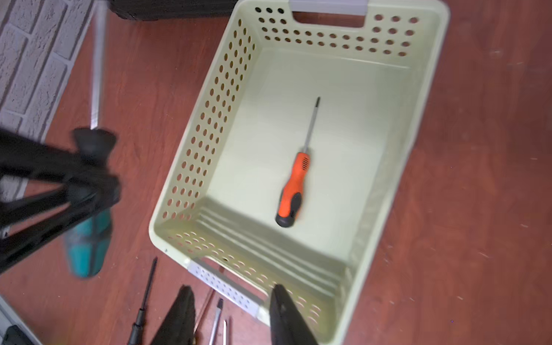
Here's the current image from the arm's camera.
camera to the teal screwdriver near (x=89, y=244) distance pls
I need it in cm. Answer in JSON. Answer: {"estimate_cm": 14.8}
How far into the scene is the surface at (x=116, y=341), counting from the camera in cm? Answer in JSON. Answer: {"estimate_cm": 34.6}
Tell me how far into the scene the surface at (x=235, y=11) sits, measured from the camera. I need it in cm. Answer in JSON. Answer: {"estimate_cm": 28.7}
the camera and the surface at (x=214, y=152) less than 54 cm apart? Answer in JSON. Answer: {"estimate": true}
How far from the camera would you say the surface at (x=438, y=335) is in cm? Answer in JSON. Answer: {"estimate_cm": 26.5}
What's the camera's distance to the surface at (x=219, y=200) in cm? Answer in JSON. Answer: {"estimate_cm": 33.7}
